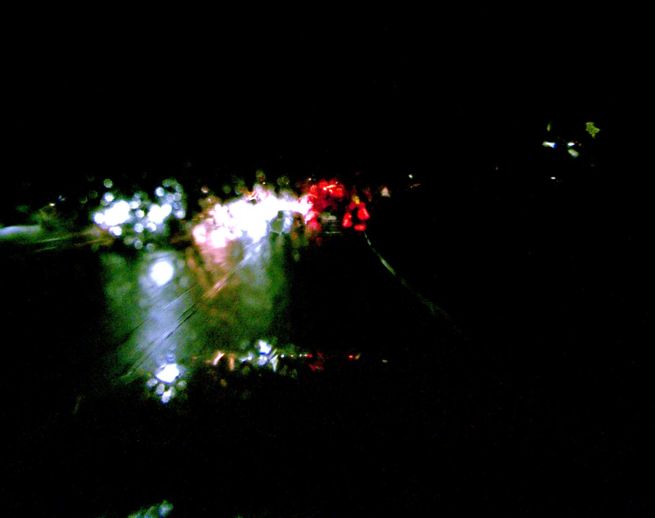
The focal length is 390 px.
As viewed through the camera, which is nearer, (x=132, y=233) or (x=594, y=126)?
(x=594, y=126)

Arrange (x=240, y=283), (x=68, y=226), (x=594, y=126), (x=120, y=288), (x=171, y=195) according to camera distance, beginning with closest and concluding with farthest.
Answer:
(x=120, y=288)
(x=240, y=283)
(x=594, y=126)
(x=68, y=226)
(x=171, y=195)

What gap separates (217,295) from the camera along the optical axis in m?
6.84

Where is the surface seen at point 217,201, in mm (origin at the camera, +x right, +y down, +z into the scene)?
(-7101, -3604, 24356)

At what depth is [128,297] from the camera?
246 inches

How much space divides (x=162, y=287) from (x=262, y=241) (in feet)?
26.6

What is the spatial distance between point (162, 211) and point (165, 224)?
1.59 ft

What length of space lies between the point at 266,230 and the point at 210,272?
12.4 m

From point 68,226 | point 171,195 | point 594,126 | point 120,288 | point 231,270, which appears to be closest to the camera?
point 120,288

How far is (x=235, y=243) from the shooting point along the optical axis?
1419 cm

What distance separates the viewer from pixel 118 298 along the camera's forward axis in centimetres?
614

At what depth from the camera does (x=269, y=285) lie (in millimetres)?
7362

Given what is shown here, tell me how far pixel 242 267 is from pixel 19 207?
71.4 metres

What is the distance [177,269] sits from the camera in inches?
350

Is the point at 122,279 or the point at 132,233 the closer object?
the point at 122,279

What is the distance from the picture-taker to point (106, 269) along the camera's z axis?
8.69 m

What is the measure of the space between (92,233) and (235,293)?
10.3 meters

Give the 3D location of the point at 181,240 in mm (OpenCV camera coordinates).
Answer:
(-5714, -692, 14931)

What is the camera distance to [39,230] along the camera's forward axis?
1118 centimetres

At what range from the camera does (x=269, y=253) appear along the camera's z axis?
1131 cm

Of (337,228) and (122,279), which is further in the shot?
(337,228)

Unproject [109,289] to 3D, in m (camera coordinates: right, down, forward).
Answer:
(-3.75, 0.52, 6.62)

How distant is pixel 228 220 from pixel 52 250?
1350 centimetres
